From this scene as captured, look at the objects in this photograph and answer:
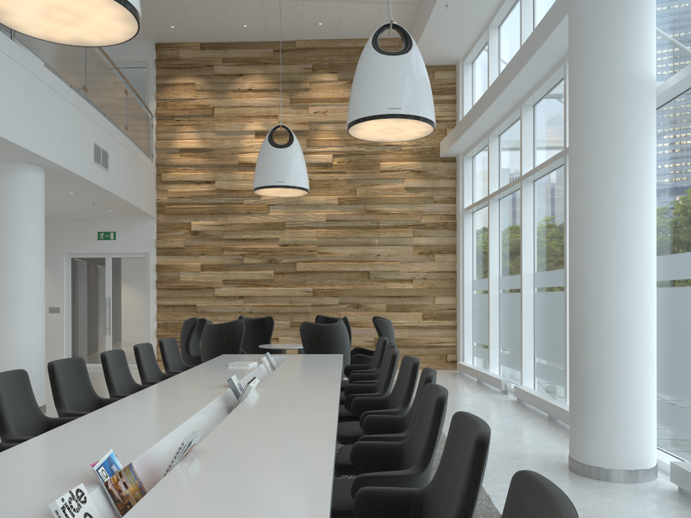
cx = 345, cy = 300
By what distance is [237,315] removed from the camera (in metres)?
12.3

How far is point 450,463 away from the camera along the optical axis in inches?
91.9

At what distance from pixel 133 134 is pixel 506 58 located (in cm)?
658

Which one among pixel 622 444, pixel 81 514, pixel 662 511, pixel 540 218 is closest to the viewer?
pixel 81 514

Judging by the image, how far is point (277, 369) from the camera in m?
5.85

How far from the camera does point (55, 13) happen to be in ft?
11.4

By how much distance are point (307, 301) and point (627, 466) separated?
8235 mm

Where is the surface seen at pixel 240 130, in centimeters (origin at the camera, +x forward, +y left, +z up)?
(1220, 214, 347)

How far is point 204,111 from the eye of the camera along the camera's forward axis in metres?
12.2

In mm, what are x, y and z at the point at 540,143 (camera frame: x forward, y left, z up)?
(8368, -2722, 2198)

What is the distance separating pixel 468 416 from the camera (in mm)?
2313

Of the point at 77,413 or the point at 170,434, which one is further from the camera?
the point at 77,413

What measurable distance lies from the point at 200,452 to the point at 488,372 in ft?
25.6

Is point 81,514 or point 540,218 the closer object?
point 81,514

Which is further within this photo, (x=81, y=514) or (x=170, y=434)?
(x=170, y=434)

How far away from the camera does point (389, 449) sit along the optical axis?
3287 mm

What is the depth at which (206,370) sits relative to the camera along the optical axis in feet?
18.9

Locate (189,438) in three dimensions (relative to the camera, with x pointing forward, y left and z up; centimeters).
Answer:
(258, 67, -60)

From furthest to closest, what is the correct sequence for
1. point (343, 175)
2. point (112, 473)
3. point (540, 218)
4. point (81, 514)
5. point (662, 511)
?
point (343, 175)
point (540, 218)
point (662, 511)
point (112, 473)
point (81, 514)

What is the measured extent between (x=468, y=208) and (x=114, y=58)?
25.9 feet

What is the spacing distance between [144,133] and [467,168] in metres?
6.31

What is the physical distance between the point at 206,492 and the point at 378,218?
10.3 meters

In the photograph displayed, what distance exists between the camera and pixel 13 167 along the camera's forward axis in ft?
23.5
